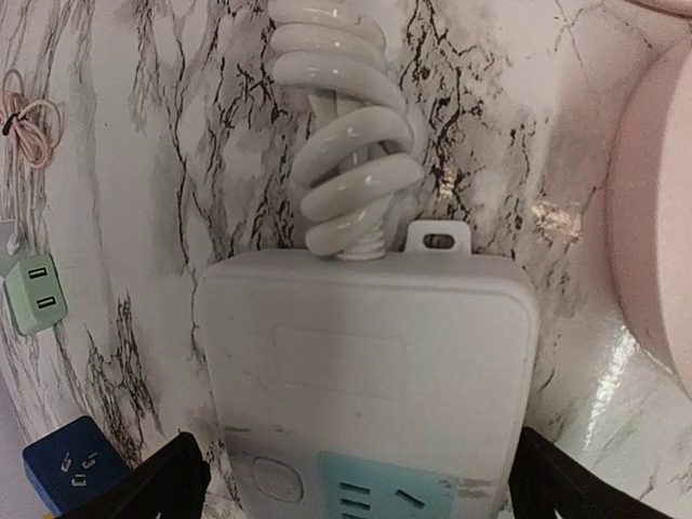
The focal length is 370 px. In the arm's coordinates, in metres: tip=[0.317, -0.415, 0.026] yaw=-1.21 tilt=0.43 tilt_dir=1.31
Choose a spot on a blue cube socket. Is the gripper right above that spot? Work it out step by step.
Blue cube socket: pixel (72, 465)
Going straight down, the gripper lands at: (356, 457)
Gap right in the image ≈ -0.184 m
Gap up in the image ≈ -0.078 m
Image right, in the arm's axes = (cos(yaw), sin(yaw)) = (cos(-1.21), sin(-1.21)) = (0.353, -0.936)
Image up, in the arm's axes = (-sin(yaw), cos(yaw)) = (0.936, 0.353)
Move = gap right * image right + gap up * image up = -0.184 * (0.353, -0.936) + (-0.078) * (0.936, 0.353) = (-0.138, 0.145) m
Target = tip + move = (0.317, -0.415) + (-0.138, 0.145) = (0.179, -0.270) m
Distance to move = sqrt((-0.138)^2 + 0.145^2) = 0.200 m
Lined up (within 0.02 m)? 0.200 >= 0.02, so no
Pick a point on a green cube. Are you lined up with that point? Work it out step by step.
Green cube: pixel (39, 291)
Going straight down, the gripper lands at: (356, 457)
Gap right in the image ≈ -0.193 m
Gap up in the image ≈ 0.031 m
Image right, in the arm's axes = (cos(yaw), sin(yaw)) = (cos(-1.21), sin(-1.21)) = (0.353, -0.936)
Image up, in the arm's axes = (-sin(yaw), cos(yaw)) = (0.936, 0.353)
Move = gap right * image right + gap up * image up = -0.193 * (0.353, -0.936) + 0.031 * (0.936, 0.353) = (-0.039, 0.192) m
Target = tip + move = (0.317, -0.415) + (-0.039, 0.192) = (0.278, -0.223) m
Distance to move = sqrt((-0.039)^2 + 0.192^2) = 0.196 m
Lined up (within 0.02 m)? 0.196 >= 0.02, so no
